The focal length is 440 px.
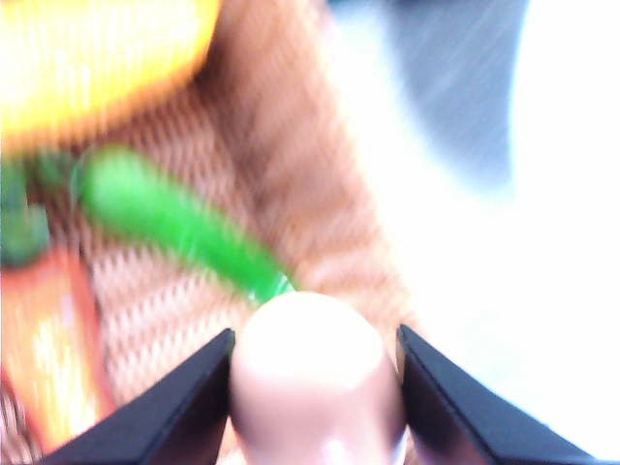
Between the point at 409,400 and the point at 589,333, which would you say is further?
the point at 589,333

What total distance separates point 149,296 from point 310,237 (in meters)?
0.083

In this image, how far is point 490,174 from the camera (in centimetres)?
28.2

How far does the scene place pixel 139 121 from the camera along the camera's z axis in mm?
215

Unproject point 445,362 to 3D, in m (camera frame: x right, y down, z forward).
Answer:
(0.028, 0.030, 0.101)

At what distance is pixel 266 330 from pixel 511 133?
245mm

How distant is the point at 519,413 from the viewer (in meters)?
0.080

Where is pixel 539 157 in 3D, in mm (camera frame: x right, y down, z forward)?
(143, -49, 292)

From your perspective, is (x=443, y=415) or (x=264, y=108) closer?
(x=443, y=415)

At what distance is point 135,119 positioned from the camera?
0.703ft

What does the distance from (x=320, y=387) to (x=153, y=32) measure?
0.158 meters

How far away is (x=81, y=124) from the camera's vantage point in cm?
18.7

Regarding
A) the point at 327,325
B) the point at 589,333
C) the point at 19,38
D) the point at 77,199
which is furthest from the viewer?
the point at 589,333

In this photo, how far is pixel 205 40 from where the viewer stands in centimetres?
19.8

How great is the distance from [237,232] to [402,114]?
123mm

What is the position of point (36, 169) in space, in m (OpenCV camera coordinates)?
(-0.120, -0.026, 0.186)

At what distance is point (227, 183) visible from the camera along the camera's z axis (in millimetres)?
228

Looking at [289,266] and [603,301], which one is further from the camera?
[603,301]

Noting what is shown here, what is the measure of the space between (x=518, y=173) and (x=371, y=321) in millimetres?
152

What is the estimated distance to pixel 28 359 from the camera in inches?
6.68

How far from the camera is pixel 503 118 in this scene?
0.938 feet

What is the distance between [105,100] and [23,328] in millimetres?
95

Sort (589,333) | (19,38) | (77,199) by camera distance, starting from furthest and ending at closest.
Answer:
(589,333) → (77,199) → (19,38)
